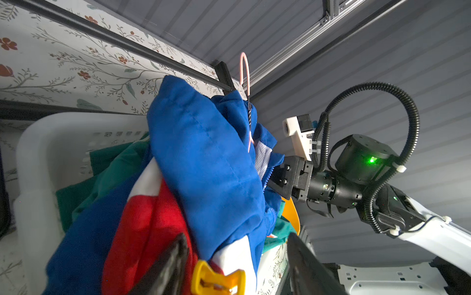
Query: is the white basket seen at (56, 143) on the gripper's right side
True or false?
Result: false
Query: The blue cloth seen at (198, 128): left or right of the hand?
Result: left
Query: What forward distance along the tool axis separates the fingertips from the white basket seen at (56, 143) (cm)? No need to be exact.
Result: 7 cm
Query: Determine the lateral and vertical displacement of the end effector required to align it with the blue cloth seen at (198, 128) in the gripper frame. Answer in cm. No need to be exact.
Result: left by 3 cm / up by 4 cm
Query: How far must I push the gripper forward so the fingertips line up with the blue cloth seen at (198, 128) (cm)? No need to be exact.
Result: 5 cm
